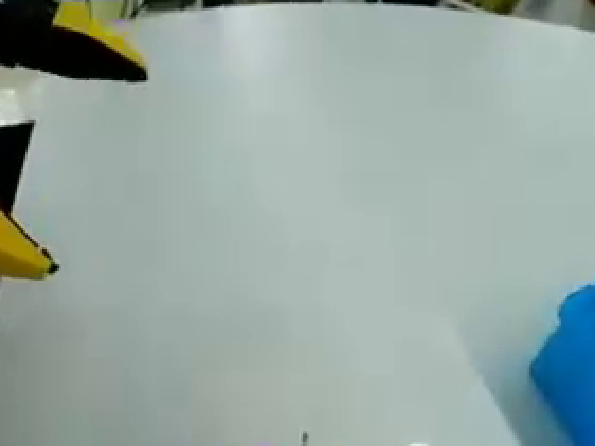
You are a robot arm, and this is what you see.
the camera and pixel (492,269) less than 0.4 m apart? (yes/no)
Yes.
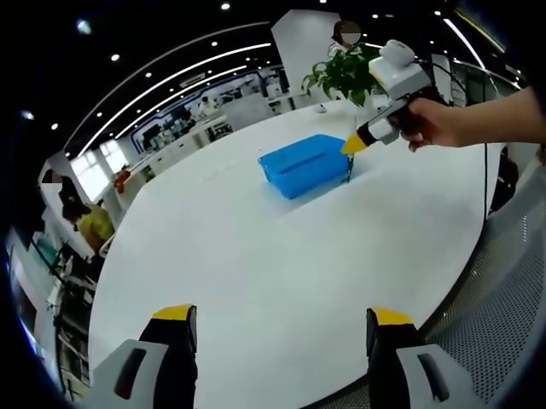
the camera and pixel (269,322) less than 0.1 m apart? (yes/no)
No.
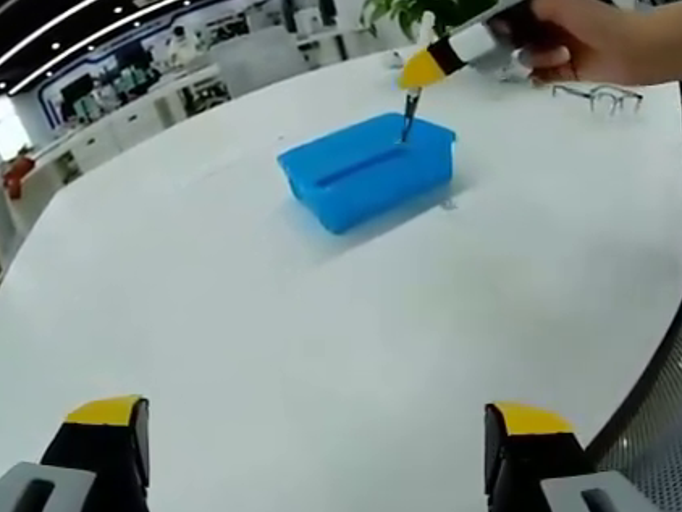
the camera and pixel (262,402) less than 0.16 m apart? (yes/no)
No.
